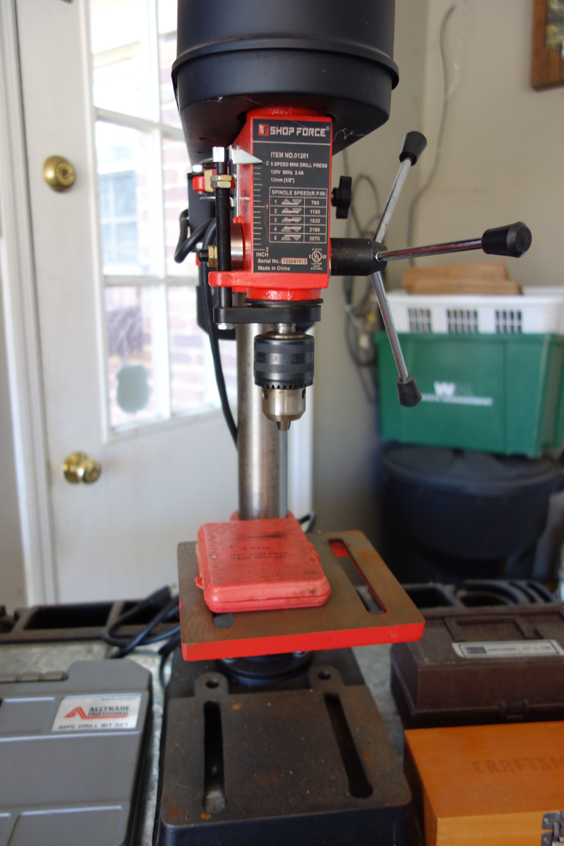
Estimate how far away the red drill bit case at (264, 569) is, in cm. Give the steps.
Opposite edges: (196, 583), (329, 584)
True span ≈ 10.2 cm
Span in the image = √((329 - 196)² + (584 - 583)²) = 133 px
Focal length ≈ 660 px
Distance = focal length × true span / span in the image = 660 × 10.2 / 133 = 50.6 cm
